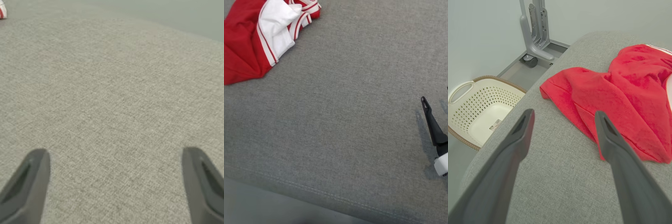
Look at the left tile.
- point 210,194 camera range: 8.6 cm
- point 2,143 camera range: 19.1 cm
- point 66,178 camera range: 16.9 cm
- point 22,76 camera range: 24.8 cm
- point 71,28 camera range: 32.2 cm
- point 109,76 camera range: 25.1 cm
